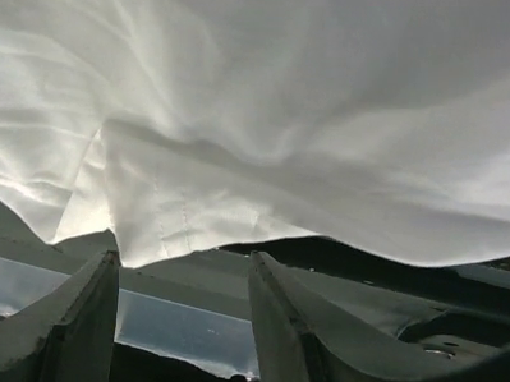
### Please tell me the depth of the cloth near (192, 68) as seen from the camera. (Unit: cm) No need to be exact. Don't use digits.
Nine centimetres

